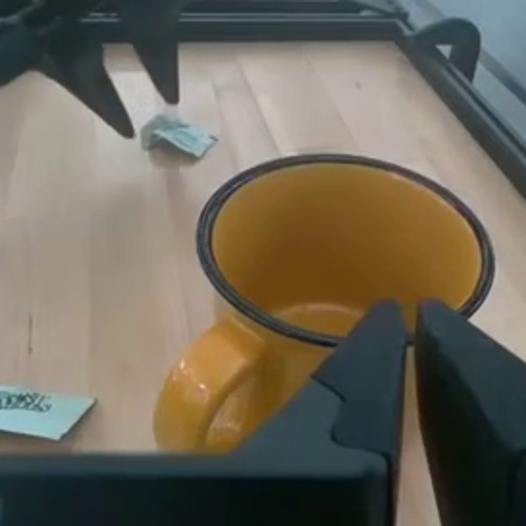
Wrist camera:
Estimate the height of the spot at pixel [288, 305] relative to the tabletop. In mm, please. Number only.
28
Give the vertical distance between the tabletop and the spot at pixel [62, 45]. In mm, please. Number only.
96
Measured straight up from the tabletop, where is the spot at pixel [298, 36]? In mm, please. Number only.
0
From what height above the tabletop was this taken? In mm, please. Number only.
244
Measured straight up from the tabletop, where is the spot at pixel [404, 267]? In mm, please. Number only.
59
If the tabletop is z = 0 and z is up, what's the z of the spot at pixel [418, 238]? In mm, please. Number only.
75
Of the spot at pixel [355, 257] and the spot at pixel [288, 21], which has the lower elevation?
spot at pixel [288, 21]
